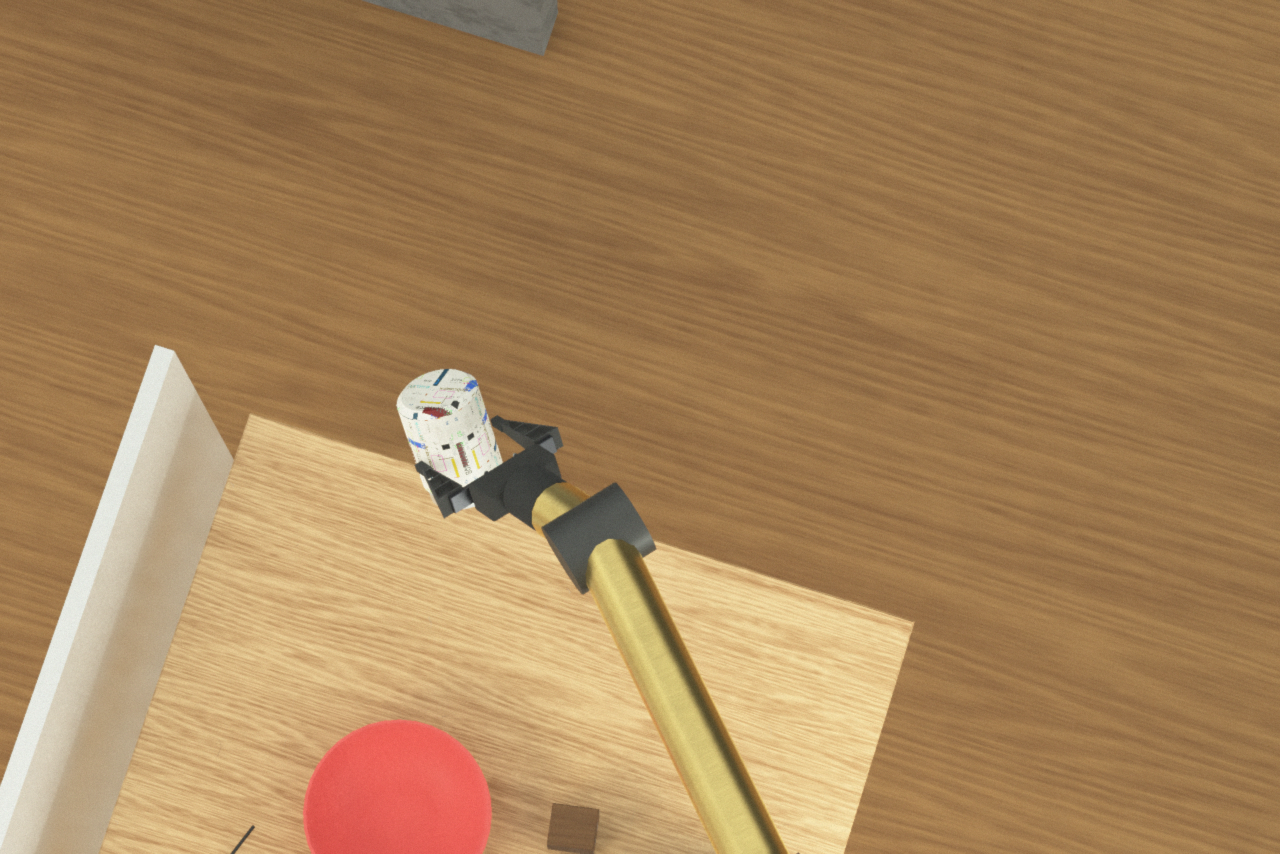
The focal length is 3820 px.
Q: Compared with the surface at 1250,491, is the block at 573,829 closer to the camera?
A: yes
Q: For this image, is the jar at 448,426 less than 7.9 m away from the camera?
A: yes
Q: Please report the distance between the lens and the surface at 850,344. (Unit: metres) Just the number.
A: 4.9
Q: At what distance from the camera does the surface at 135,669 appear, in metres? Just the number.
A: 4.1
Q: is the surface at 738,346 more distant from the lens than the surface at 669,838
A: yes
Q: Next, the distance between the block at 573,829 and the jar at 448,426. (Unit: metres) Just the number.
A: 0.4
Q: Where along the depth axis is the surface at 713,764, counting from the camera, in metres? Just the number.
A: 3.3
